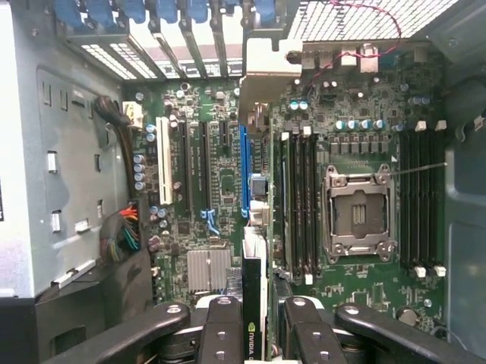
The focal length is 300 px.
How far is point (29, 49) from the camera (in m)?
0.171
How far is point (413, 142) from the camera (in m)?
0.303
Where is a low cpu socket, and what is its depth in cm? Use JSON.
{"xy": [357, 202], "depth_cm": 30.8}
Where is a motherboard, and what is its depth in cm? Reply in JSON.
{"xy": [348, 155], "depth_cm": 30.7}
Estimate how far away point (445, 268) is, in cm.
31.1
